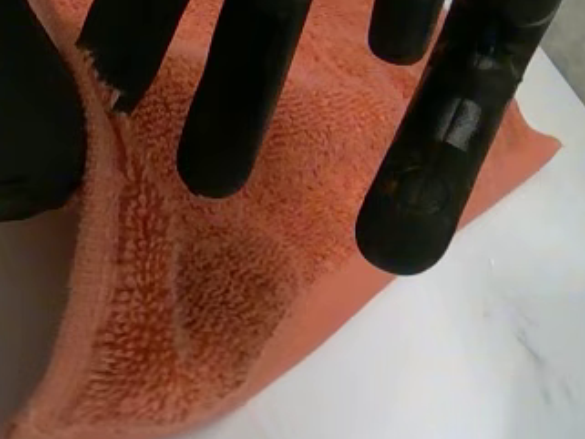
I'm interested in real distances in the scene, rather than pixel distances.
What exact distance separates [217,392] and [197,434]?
0.011 m

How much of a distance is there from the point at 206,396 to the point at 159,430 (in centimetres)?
1.5

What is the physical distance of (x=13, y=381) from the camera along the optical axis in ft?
0.455

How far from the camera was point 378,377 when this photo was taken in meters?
0.224

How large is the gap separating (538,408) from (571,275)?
0.119m

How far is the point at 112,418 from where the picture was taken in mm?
141

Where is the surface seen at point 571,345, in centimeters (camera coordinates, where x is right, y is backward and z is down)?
(12.3, -33.9, 5.7)

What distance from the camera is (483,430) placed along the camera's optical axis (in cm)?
25.0

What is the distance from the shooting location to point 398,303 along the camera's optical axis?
0.253 meters

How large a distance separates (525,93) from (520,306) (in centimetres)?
24.4

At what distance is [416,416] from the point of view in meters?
0.227

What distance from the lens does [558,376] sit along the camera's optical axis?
31.2cm

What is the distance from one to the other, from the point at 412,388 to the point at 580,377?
127mm

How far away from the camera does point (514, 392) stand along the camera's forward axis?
0.912ft

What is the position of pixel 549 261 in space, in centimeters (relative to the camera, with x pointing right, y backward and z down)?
(12.5, -37.5, 2.1)

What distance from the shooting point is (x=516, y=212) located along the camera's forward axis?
1.245 ft

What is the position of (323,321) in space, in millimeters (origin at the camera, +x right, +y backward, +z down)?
(8, -211, 30)
